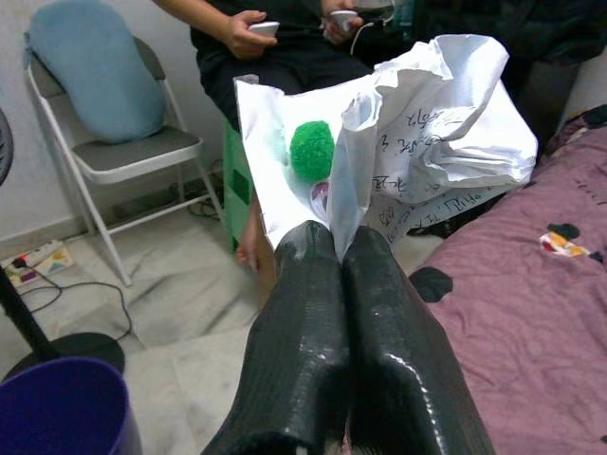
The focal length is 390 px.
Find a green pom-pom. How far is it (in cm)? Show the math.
Location: (311, 150)
Endpoints: (312, 121), (312, 183)
Apparent size = 183 − 121 = 62 px
True size ≈ 1.9 cm
Depth = focal length × true size ÷ apparent size = 390 × 1.9 ÷ 62 = 12.0 cm
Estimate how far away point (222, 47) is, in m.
0.904
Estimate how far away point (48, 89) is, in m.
1.173
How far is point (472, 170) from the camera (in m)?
0.103
